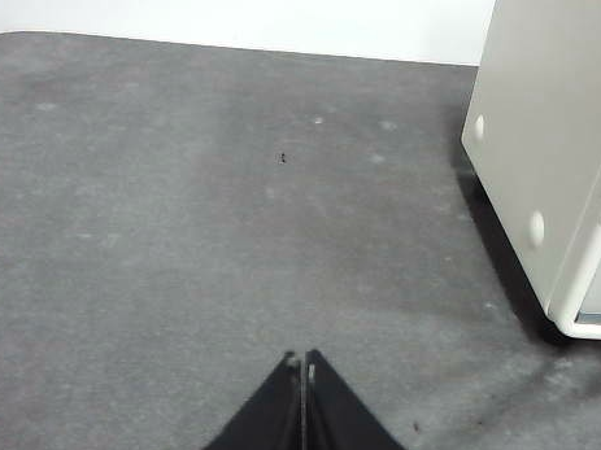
the spot at pixel [242, 162] depth (from camera) - 444 mm
the spot at pixel [101, 218] depth (from camera) - 367 mm
the spot at pixel [560, 328] depth (from camera) - 271 mm
the spot at pixel [173, 296] depth (from camera) - 310 mm
the spot at pixel [497, 196] depth (from camera) - 352 mm
